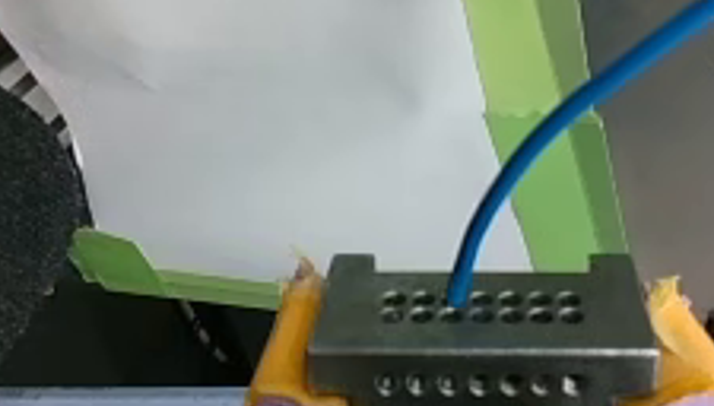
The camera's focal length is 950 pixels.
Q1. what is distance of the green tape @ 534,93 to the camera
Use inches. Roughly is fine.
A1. 13

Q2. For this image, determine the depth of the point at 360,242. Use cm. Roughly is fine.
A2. 44

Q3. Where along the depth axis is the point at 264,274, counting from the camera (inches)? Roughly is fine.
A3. 20

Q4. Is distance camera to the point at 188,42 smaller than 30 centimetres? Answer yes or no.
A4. No.

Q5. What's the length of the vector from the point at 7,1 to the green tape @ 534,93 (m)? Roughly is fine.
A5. 0.26

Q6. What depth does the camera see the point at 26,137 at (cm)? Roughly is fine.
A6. 51

